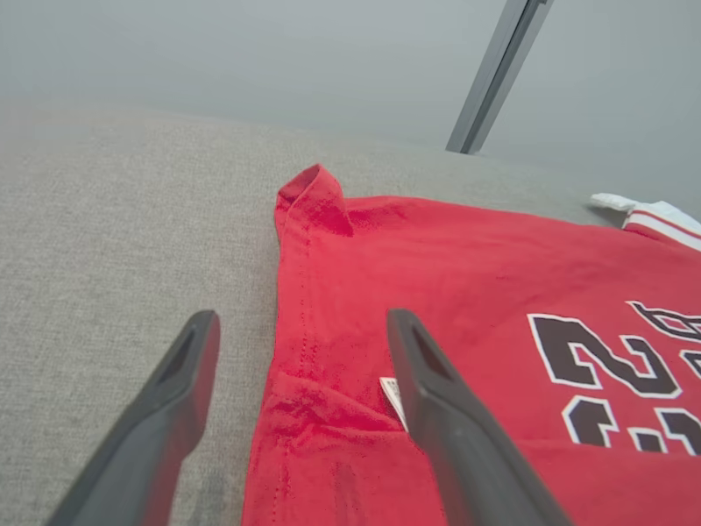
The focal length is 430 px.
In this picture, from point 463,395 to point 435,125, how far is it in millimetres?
692

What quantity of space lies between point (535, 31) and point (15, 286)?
0.718 m

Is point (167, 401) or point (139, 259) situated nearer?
point (167, 401)

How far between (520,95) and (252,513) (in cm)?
73.6

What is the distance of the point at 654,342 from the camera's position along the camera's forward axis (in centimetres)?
25.4

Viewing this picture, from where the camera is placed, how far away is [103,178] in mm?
265

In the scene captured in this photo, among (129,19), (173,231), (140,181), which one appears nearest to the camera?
(173,231)

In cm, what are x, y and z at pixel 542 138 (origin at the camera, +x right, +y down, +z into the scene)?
(32.5, -21.1, 76.2)

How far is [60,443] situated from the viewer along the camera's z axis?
0.142 metres

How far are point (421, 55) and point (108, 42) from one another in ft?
1.443

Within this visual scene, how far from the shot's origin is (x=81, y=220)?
230mm

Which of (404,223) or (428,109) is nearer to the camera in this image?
(404,223)

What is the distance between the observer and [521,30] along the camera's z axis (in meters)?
0.652

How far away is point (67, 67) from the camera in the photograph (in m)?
0.581

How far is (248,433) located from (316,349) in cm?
4.5

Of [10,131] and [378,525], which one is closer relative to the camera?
[378,525]

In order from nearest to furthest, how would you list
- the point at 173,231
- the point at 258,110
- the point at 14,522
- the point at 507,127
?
the point at 14,522 → the point at 173,231 → the point at 258,110 → the point at 507,127

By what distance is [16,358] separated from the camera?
0.529ft

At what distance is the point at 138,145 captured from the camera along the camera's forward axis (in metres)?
0.309

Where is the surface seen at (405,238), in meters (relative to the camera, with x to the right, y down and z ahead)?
(0.034, -0.015, 0.270)

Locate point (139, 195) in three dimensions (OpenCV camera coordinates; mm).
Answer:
(-130, -43, 257)

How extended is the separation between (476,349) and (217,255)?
0.145 m

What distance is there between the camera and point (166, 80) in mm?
614
